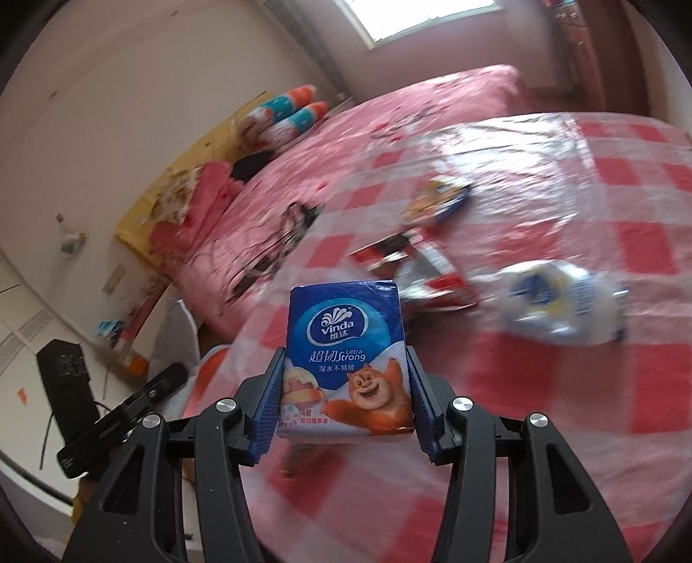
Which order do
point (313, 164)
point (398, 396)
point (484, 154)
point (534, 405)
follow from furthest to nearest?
point (313, 164)
point (484, 154)
point (534, 405)
point (398, 396)

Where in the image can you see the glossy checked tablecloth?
(605, 390)

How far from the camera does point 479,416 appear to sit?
0.224 feet

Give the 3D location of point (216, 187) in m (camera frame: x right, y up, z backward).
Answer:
(-0.856, 0.638, -1.489)

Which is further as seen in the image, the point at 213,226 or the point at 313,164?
the point at 213,226

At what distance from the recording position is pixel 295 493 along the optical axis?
6.01 inches

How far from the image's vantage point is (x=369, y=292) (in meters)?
0.12

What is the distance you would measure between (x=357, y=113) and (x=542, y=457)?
1.82m

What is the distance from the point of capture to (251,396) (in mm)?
82

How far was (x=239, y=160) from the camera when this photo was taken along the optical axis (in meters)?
1.80

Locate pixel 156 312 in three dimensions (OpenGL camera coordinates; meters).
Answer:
(-1.195, -0.164, -1.334)

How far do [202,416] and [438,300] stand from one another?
0.15 meters

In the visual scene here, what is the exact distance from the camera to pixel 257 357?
27.9cm

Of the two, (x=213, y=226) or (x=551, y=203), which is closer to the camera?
(x=551, y=203)

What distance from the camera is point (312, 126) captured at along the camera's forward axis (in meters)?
1.90

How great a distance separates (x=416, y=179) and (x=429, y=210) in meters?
0.10

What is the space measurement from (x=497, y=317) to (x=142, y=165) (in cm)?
239.2

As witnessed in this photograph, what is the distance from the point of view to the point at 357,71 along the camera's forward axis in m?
2.18
